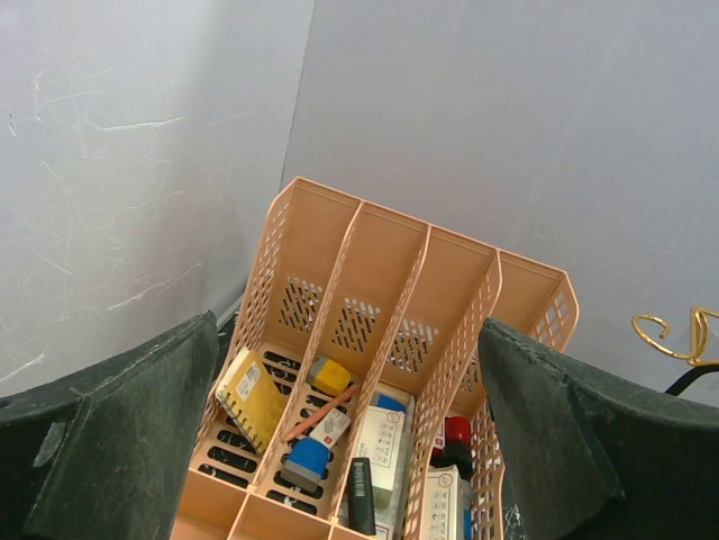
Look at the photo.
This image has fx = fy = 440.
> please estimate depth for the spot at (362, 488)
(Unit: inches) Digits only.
17.5
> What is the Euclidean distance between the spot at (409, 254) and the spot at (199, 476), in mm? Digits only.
312
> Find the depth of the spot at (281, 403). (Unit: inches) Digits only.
21.5
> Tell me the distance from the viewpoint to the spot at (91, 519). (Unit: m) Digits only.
0.079
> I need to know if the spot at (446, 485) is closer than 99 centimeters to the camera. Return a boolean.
true
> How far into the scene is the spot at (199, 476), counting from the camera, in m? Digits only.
0.385
